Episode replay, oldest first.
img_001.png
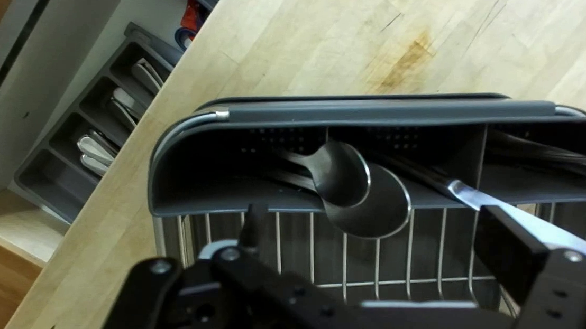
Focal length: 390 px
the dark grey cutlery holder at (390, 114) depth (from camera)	230mm
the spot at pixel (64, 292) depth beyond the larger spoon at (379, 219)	209mm
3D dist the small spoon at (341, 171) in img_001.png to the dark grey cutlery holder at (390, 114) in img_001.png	50mm
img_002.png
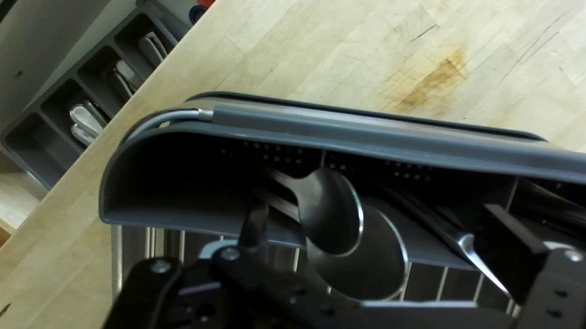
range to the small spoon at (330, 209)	173mm
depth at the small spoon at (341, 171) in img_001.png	210mm
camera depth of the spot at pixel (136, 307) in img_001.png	91mm
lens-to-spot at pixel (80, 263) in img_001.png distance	393mm
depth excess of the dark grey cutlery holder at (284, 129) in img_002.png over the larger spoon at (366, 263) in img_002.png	33mm
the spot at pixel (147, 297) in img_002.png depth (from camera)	94mm
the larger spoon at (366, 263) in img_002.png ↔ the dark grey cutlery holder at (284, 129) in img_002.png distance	74mm
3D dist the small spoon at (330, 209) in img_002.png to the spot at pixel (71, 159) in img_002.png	470mm
